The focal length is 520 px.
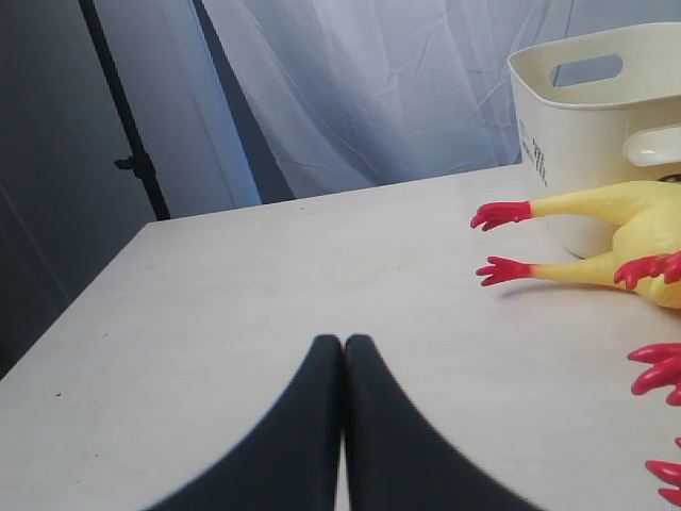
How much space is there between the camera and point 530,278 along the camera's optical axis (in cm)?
45.6

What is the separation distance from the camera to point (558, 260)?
46.9 centimetres

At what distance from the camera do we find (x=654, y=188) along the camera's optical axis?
371 millimetres

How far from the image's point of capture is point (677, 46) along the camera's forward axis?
53.1 centimetres

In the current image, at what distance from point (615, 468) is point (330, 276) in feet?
0.993

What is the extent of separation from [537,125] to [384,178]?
0.490 m

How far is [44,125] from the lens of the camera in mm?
1146

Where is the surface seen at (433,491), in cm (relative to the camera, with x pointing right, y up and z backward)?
(1.1, -3.0, -6.2)

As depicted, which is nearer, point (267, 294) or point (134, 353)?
point (134, 353)

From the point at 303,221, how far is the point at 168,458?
344 millimetres

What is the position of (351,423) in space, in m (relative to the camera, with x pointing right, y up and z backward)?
(0.002, -0.032, -0.088)

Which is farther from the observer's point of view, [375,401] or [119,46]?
[119,46]

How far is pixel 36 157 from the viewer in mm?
1188

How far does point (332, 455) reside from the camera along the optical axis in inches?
2.87

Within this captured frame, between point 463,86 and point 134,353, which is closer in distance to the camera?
point 134,353

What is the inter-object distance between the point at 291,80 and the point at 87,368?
1.840ft

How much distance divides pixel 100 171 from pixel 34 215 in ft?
0.791

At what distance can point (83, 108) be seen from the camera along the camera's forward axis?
1107 mm

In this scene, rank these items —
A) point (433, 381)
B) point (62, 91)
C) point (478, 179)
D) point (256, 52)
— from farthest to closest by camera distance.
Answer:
1. point (62, 91)
2. point (256, 52)
3. point (478, 179)
4. point (433, 381)

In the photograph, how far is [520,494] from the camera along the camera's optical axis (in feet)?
0.956

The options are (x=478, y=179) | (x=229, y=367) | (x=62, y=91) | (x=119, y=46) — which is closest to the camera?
(x=229, y=367)

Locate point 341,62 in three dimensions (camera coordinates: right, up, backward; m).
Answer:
(0.004, 0.261, -0.809)

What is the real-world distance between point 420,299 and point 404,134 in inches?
17.51
